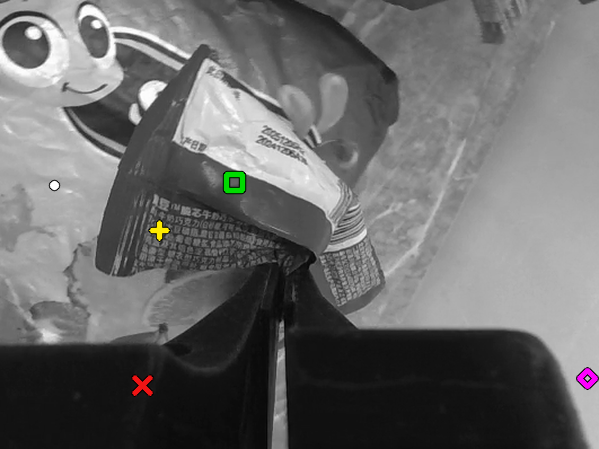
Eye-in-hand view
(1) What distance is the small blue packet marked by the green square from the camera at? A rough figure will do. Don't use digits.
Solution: five inches
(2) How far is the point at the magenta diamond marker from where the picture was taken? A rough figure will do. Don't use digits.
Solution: thirteen inches
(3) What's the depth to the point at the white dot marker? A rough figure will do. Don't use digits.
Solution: five inches
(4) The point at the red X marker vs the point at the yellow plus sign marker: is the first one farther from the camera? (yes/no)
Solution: no
